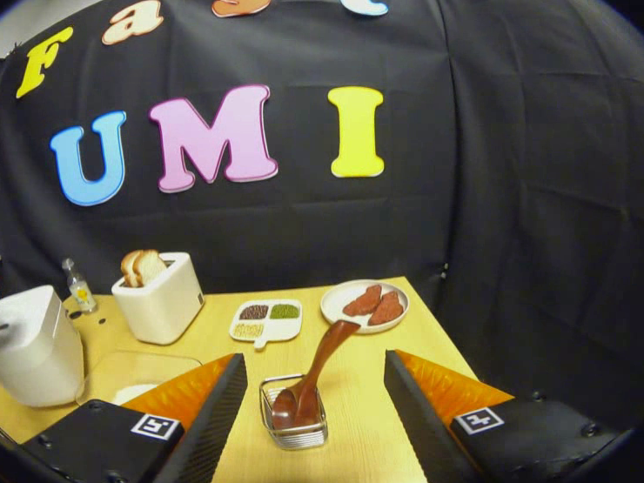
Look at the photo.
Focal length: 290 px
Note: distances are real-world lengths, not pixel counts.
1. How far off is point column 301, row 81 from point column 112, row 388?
The segment joining point column 112, row 388 and point column 301, row 81 has a length of 994 mm.
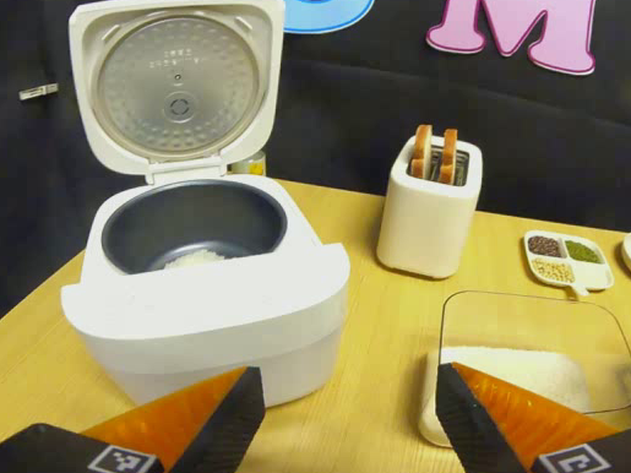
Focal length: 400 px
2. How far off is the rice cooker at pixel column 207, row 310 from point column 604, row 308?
The segment joining point column 604, row 308 and the rice cooker at pixel column 207, row 310 has a length of 530 mm.
